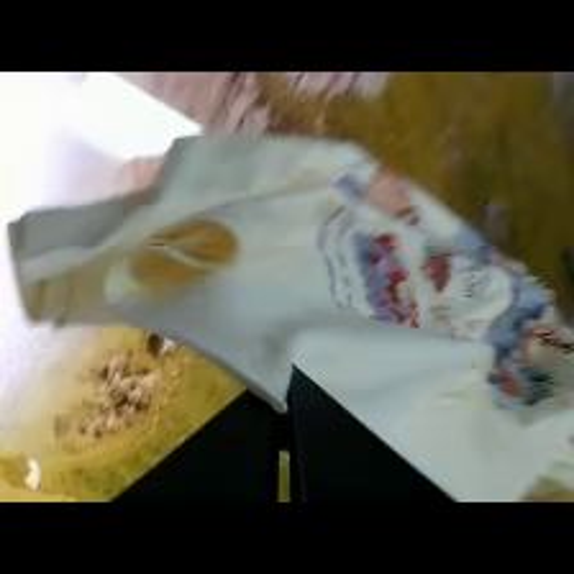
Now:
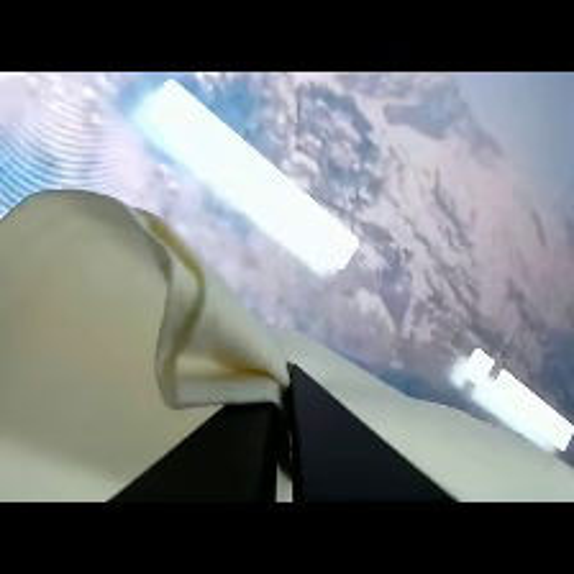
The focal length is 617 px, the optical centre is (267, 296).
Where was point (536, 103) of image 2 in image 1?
out of view
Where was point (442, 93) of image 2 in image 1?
out of view
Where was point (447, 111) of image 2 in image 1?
out of view
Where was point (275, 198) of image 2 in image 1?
[121, 87]
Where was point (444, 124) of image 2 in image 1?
out of view
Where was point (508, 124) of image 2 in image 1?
out of view
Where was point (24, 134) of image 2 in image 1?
out of view
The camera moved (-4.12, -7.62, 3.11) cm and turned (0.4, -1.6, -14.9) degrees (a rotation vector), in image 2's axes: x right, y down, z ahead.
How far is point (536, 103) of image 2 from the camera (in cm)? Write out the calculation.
Match in image 1: out of view, so can't triangulate
Depth ≈ 37.5 cm
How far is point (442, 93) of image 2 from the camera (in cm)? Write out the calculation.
Match in image 1: out of view, so can't triangulate
Depth ≈ 33.6 cm
